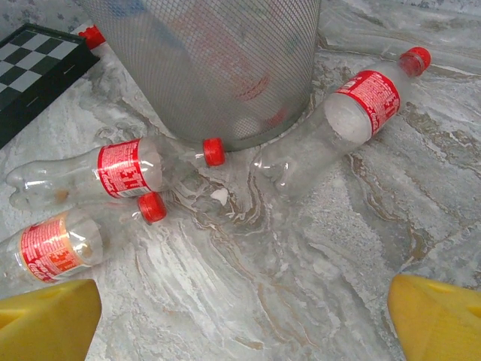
### Would you say the red cap located at [151, 203] is left or right of the gripper? Answer in a sentence.
In the photo, the red cap located at [151, 203] is found to the left of the gripper.

### I want to know how far the red cap located at [151, 203] is from the camera. Answer in a sentence.
The depth of the red cap located at [151, 203] is 29 centimetres.

